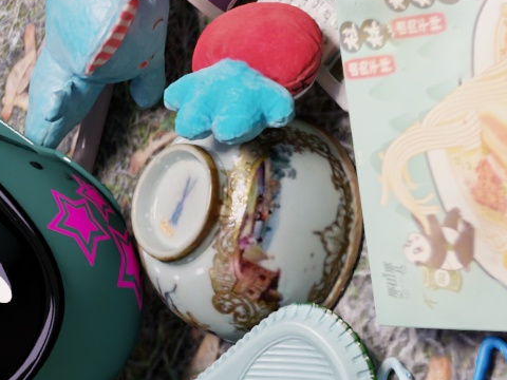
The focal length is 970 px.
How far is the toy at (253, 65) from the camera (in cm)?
61.3
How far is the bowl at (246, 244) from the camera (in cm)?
62.3
